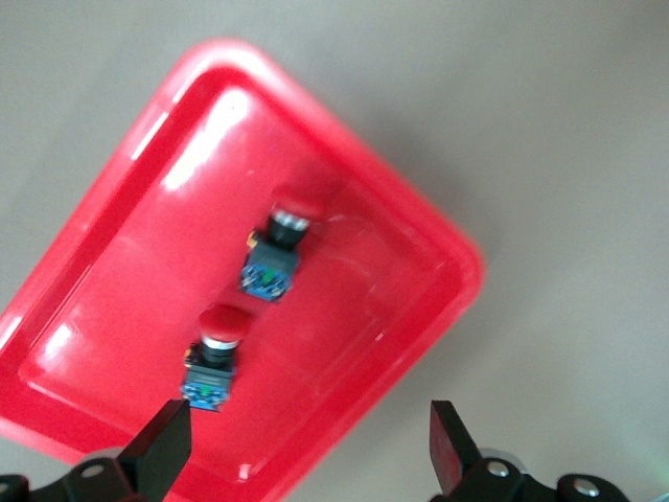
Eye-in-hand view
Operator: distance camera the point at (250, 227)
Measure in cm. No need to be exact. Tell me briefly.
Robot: Around 30 cm.
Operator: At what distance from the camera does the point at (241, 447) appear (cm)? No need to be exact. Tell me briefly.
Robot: Close to 37 cm.
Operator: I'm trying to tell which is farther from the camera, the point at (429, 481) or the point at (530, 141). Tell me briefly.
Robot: The point at (429, 481).
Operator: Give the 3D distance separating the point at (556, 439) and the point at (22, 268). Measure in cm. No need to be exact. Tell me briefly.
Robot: My estimate is 51 cm.
